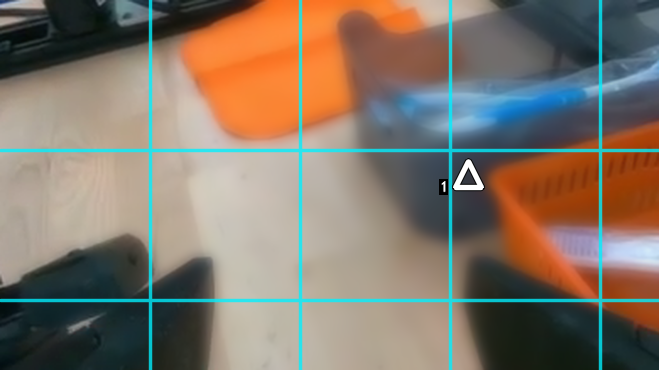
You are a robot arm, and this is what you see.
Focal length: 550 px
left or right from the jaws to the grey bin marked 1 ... right
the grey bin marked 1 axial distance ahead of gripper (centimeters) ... 15.3
